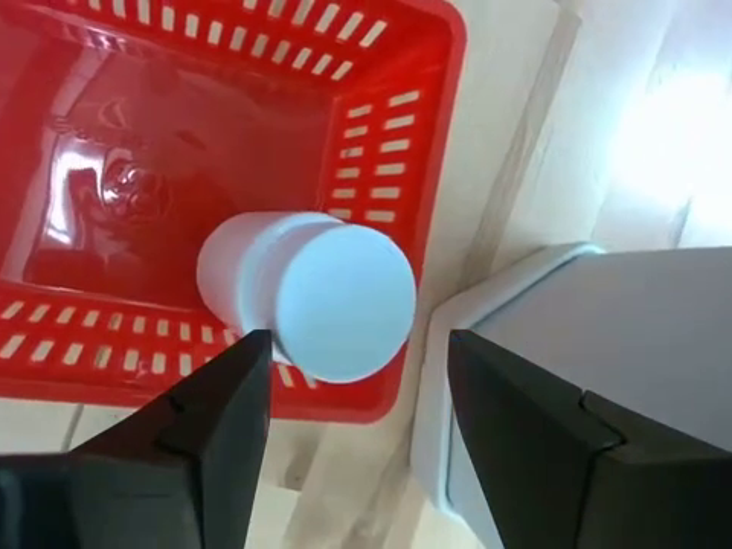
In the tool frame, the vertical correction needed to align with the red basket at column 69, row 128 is 4.4 cm up.
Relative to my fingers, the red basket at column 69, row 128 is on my left.
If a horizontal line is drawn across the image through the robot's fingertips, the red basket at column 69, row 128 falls above it.
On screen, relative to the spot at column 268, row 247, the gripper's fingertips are lower.
